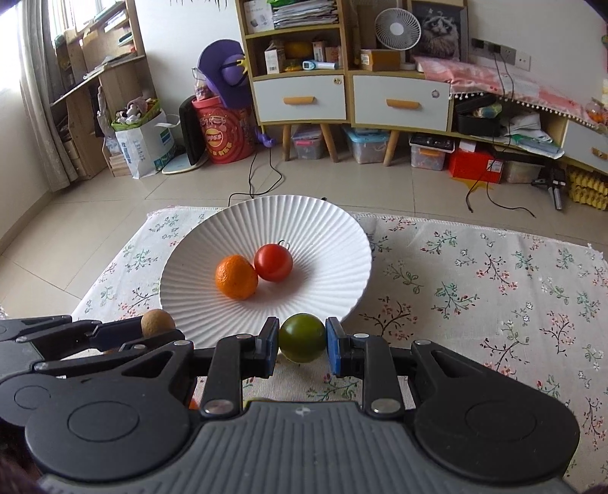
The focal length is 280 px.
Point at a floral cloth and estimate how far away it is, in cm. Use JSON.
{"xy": [520, 304], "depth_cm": 23.0}
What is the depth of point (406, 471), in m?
0.036
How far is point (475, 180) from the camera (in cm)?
95.6
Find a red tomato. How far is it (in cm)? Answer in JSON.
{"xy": [273, 263], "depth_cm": 26.9}
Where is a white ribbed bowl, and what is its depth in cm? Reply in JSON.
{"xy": [326, 284], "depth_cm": 25.6}
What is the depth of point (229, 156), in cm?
125.4
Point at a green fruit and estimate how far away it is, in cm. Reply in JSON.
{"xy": [303, 342], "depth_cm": 12.7}
